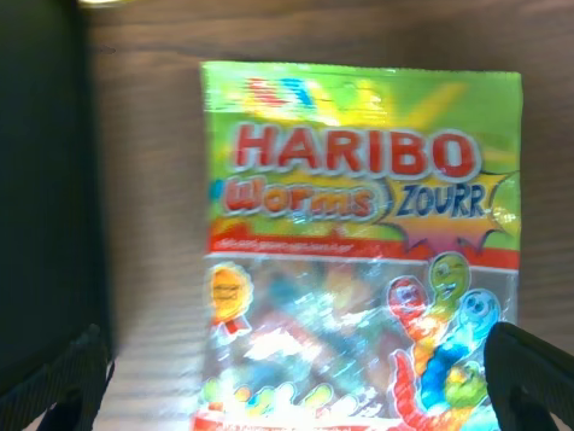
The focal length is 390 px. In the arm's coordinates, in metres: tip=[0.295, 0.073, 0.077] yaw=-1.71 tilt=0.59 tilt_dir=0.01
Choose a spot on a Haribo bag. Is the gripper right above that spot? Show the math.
Haribo bag: at (361, 279)
Where the gripper would land: (306, 320)
Error right in the image ≈ 0.023 m
Error up in the image ≈ 0.017 m
Image right, in the arm's axes = (cos(yaw), sin(yaw)) = (cos(-1.71), sin(-1.71)) = (-0.139, -0.990)
Image up, in the arm's axes = (-sin(yaw), cos(yaw)) = (0.990, -0.139)
Move = error right × image right + error up × image up = 0.023 × (-0.139, -0.990) + 0.017 × (0.990, -0.139) = (0.014, -0.025) m
Target = tip + move = (0.295, 0.073) + (0.014, -0.025) = (0.309, 0.048) m
Distance to move = √(0.014² + (-0.025)²) = 0.029 m
Lined up (within 0.02 m)? 0.029 ≥ 0.02, so no
